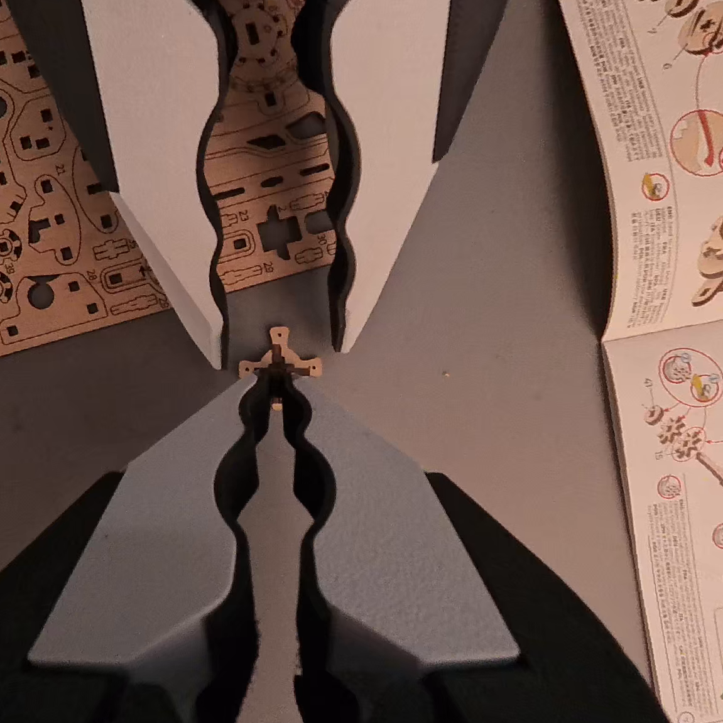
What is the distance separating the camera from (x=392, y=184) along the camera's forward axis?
5.31 inches

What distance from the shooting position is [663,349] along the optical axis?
20.4cm

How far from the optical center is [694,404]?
8.00 inches

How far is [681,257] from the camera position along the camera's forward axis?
0.193 meters

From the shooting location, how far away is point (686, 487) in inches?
7.95

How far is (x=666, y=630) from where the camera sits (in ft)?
0.648

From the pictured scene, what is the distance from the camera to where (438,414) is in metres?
0.190

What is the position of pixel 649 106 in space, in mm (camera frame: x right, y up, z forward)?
(90, 80, 194)

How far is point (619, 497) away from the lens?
200 millimetres

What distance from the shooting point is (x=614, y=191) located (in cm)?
18.7
